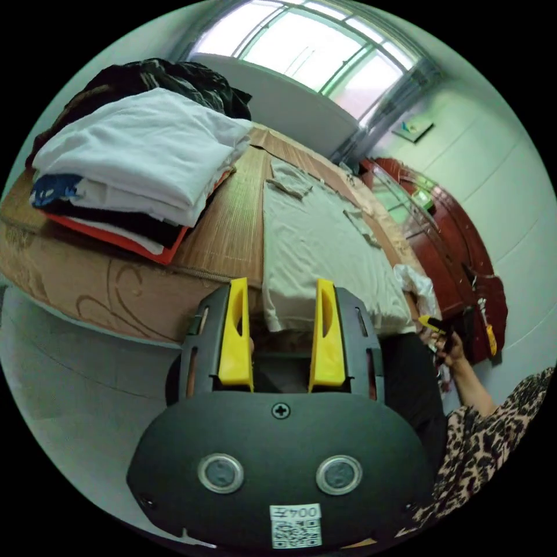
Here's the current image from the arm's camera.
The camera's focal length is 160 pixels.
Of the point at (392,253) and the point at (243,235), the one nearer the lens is the point at (243,235).
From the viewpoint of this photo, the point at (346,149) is 185 cm away.
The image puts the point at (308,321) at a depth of 33 cm.
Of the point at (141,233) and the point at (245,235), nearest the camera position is the point at (141,233).
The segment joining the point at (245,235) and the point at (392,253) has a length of 98 cm.
